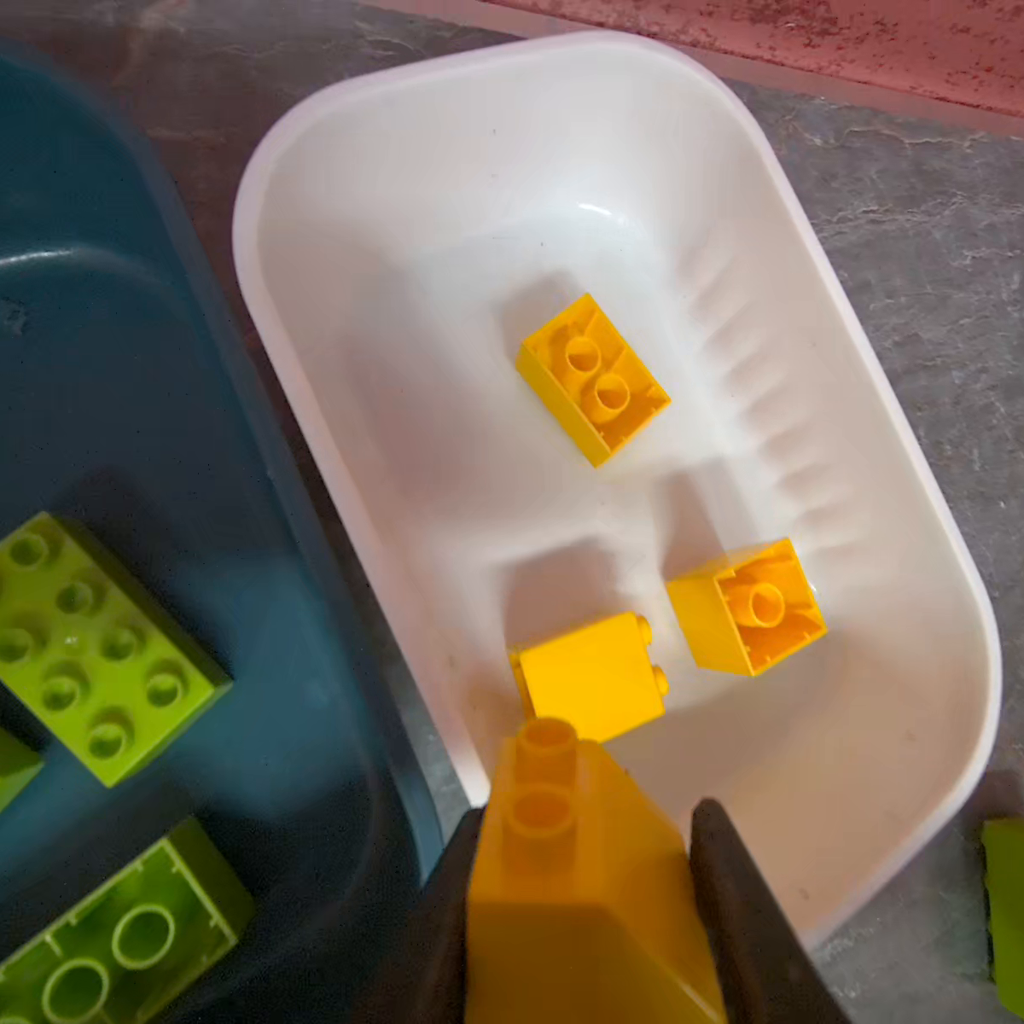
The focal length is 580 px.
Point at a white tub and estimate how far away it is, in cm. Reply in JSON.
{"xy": [463, 189], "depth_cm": 20.0}
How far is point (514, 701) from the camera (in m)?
0.197
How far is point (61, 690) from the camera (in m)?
0.149
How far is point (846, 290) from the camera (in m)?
0.274
